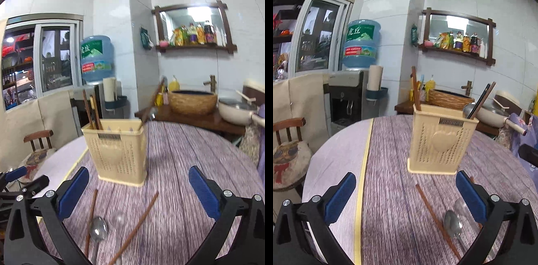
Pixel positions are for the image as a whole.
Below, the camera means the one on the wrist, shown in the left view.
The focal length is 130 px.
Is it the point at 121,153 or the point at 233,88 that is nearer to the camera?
the point at 121,153

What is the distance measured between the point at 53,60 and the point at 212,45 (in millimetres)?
1363

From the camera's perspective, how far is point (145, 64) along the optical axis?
3.154 ft

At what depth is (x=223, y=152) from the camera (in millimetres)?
369

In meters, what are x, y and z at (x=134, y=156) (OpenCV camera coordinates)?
(0.004, 0.050, 0.260)

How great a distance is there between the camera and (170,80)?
3.657ft

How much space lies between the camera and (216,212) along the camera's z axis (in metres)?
0.05

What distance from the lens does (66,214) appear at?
62 mm

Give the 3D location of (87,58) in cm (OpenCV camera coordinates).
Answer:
(-34.8, -55.6, 78.9)

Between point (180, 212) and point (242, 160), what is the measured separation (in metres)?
0.30

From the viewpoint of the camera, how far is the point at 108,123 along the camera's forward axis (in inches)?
12.74

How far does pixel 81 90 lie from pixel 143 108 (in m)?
0.53

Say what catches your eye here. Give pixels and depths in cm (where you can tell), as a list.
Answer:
- metal ladle (151,111)
- white pot (238,113): 49.6 cm
- clear spoon (118,221)
- metal spoon (98,227): 18.2 cm
- holder (118,150): 26.5 cm

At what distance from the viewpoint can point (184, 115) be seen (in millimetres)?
770

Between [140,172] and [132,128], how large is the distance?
0.11 metres

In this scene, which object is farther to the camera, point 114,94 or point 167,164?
point 114,94

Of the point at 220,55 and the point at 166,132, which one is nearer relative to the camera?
the point at 166,132

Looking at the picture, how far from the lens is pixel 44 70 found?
0.78 metres
